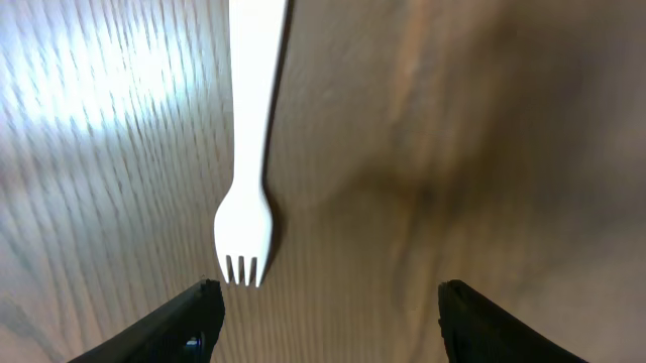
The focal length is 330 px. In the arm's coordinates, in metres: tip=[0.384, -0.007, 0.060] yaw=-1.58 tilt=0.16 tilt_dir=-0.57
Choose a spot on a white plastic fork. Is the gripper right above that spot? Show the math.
White plastic fork: pixel (238, 240)
Where the gripper would land: (311, 208)
Gap right in the image: about -0.036 m
Gap up in the image: about -0.016 m
Image right, in the arm's axes = (cos(yaw), sin(yaw)) = (cos(-1.58), sin(-1.58)) = (-0.009, -1.000)
Image up, in the arm's axes = (-sin(yaw), cos(yaw)) = (1.000, -0.009)
Move = gap right * image right + gap up * image up = -0.036 * (-0.009, -1.000) + (-0.016) * (1.000, -0.009) = (-0.016, 0.036) m
Target = tip + move = (0.384, -0.007) + (-0.016, 0.036) = (0.368, 0.029) m
Length of the move = sqrt((-0.016)^2 + 0.036^2) = 0.039 m
Lined up (within 0.02 m)? 0.039 >= 0.02, so no
